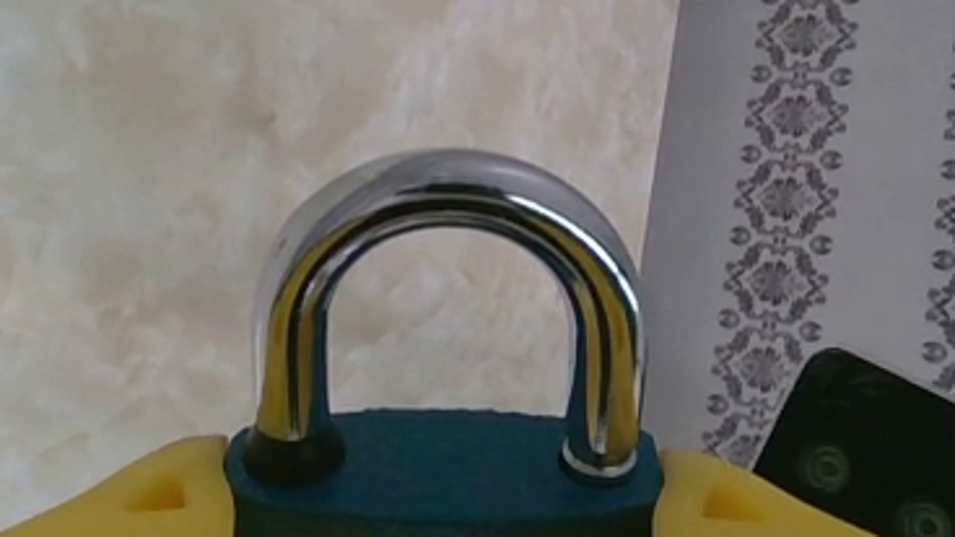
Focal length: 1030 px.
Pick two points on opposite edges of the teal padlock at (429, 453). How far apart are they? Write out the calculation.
Actual size ≈ 3.6 cm
Opposite edges: (229, 453), (655, 453)
Size in the image = 655 − 229 = 426 px
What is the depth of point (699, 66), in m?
0.771
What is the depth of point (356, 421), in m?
0.090
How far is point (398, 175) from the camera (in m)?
0.077
